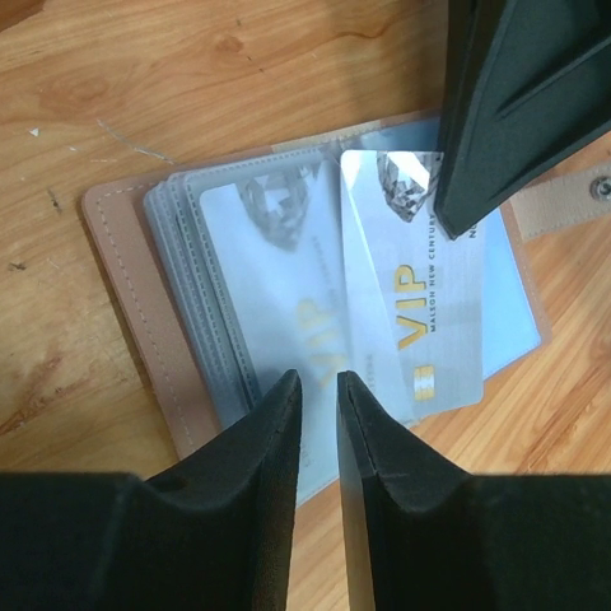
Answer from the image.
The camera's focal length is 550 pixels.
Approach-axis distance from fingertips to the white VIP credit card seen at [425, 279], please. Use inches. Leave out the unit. 1.7
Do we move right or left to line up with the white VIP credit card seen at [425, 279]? right
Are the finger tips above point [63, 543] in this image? yes
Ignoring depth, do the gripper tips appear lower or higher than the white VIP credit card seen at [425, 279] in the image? lower
